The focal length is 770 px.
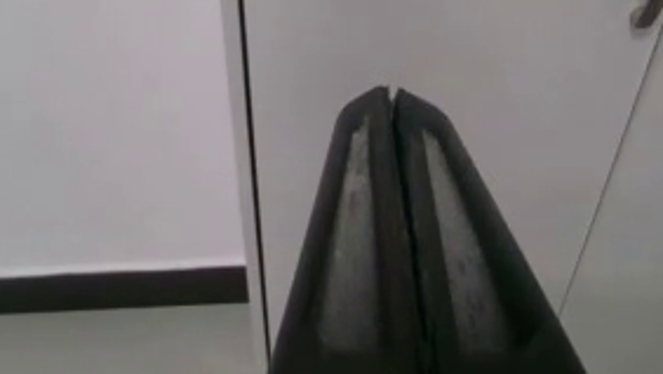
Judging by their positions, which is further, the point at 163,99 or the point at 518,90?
the point at 163,99

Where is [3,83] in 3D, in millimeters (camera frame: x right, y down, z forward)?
(-296, -94, 685)

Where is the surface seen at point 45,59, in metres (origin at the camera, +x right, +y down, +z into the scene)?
(-0.252, -0.113, 0.670)

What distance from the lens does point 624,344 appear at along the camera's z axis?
625 mm

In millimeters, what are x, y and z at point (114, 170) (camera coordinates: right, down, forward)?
(-218, -17, 767)

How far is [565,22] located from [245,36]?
164 millimetres

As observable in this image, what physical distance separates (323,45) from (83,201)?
1.606 feet

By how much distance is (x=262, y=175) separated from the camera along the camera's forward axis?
43.9 centimetres

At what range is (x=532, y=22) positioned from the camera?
1.273 ft

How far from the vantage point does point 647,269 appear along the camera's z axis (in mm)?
556

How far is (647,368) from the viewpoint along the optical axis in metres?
0.656

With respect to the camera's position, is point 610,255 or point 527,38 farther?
point 610,255

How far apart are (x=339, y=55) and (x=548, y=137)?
0.469 ft

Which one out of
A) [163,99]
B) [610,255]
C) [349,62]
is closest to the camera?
[349,62]

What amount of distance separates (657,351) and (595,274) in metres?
0.137

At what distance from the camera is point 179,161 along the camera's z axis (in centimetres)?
76.4

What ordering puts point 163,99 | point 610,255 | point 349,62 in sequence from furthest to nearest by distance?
point 163,99, point 610,255, point 349,62

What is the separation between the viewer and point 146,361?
87.1 cm

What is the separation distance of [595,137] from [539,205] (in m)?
0.061

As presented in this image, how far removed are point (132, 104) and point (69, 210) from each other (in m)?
0.161

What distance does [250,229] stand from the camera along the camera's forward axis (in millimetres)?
467

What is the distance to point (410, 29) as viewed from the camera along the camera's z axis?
0.382m
